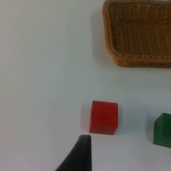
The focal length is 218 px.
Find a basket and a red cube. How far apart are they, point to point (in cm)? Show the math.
Basket: pixel (153, 61), depth ~ 47.0 cm
Red cube: pixel (103, 117), depth ~ 40.1 cm
Difference in the image plane ~ 15.5 cm
Depth difference = 47.0 - 40.1 = 6.9 cm
Total distance = sqrt(difference in the image plane**2 + depth difference**2) = sqrt(15.5**2 + 6.9**2) = 17.0 cm
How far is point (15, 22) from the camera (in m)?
0.559
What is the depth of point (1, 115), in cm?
43.0
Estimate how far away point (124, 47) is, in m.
0.544
